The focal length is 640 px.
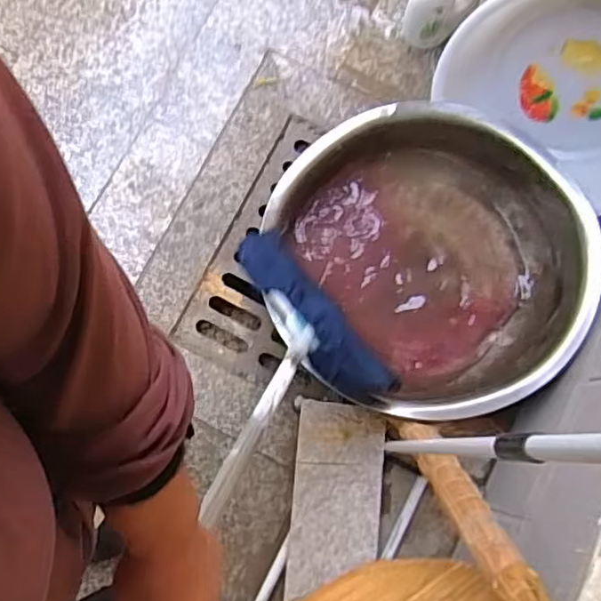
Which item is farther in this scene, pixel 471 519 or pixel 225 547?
pixel 225 547

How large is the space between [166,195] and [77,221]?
99.6 centimetres

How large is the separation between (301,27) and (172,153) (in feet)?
1.231

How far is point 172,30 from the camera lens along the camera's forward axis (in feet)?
4.290

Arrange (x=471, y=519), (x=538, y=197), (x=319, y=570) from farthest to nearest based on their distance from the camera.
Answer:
1. (x=538, y=197)
2. (x=319, y=570)
3. (x=471, y=519)

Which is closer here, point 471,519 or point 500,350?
point 471,519

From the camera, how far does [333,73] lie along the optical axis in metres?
1.313

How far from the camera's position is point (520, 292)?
1233 millimetres

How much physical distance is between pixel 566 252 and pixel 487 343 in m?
0.206

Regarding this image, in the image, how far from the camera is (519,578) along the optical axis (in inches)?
28.86

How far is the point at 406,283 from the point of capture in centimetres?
121.5

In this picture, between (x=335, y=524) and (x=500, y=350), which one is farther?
(x=500, y=350)

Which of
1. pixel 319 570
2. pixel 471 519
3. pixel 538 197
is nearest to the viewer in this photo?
pixel 471 519

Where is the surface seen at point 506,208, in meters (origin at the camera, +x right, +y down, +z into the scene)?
(0.381, -0.174, 1.264)

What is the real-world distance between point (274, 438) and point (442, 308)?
38.7 centimetres

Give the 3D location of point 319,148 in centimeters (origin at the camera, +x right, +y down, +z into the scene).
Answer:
(3.0, -27.2, 115.6)

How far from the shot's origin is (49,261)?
228 millimetres

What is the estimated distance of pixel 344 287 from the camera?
4.014ft

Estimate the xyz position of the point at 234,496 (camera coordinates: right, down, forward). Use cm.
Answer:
(-12.2, 35.0, 114.8)

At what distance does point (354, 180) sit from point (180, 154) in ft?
1.118

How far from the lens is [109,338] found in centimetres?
28.6

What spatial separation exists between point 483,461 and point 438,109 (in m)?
0.627

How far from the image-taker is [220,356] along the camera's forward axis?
120.2 centimetres
